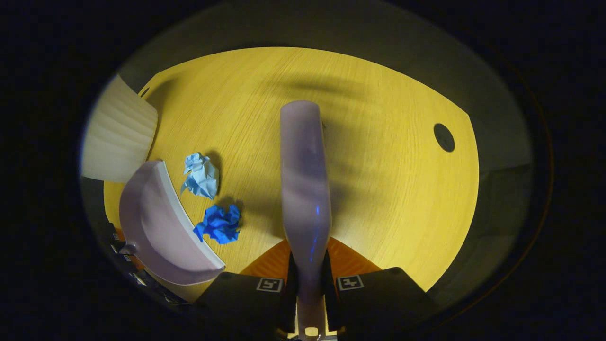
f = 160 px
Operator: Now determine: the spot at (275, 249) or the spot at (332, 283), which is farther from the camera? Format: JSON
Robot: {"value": "spot at (275, 249)"}
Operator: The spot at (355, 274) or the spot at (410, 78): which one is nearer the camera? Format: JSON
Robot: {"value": "spot at (355, 274)"}
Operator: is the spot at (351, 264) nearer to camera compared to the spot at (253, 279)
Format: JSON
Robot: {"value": false}
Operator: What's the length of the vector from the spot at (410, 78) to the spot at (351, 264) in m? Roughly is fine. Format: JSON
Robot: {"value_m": 0.37}
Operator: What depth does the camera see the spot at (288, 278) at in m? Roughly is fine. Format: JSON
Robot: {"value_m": 0.07}
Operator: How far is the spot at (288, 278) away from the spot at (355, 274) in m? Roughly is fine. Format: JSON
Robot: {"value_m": 0.04}
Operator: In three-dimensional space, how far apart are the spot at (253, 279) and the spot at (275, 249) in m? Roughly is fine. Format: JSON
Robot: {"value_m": 0.05}
